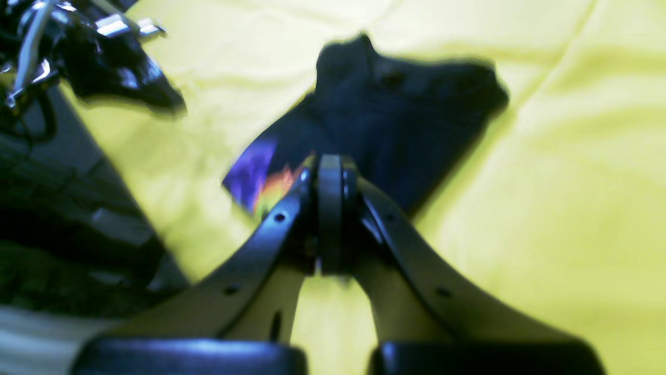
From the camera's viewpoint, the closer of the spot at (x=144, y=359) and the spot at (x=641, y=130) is the spot at (x=144, y=359).
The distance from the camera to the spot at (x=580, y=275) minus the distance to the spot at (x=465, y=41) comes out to -10.7 cm.
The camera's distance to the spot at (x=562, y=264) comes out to 20.5 cm.
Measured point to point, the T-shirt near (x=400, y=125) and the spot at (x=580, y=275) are 18.4 cm apart.
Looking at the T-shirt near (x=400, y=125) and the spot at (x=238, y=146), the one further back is the spot at (x=238, y=146).
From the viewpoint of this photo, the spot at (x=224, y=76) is 39.7 cm away.
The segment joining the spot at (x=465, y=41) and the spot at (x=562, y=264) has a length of 23.7 cm.
